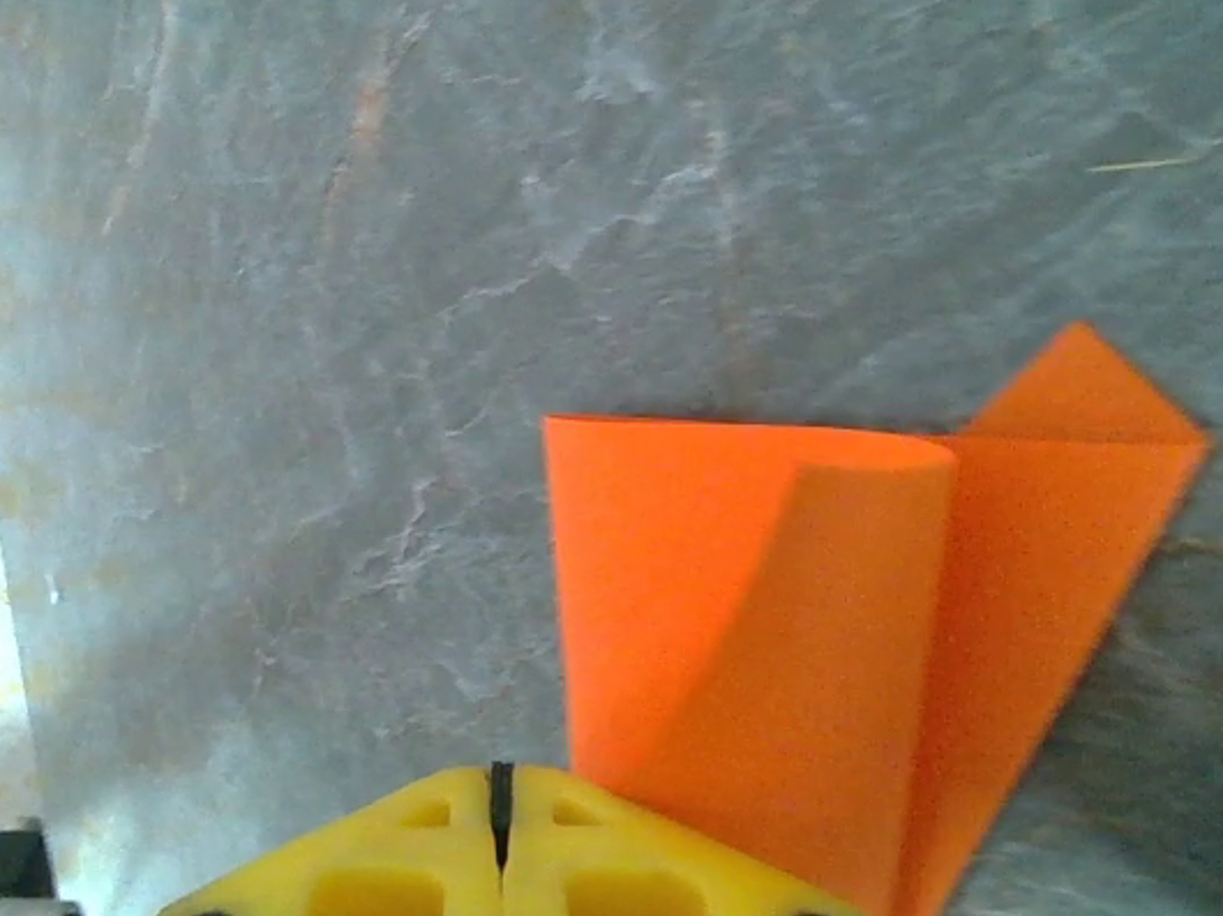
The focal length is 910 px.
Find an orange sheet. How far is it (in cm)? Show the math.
Pixel: (831, 631)
Edges: (605, 418), (1069, 685)
Apparent size = √((1069 − 605)² + (685 − 418)²) = 535 px
Physical size ≈ 6.2 cm
Depth = focal length × physical size ÷ apparent size = 910 × 6.2 ÷ 535 = 10.5 cm
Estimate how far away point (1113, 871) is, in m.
0.086
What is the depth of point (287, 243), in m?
0.205
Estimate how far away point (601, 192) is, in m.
0.127
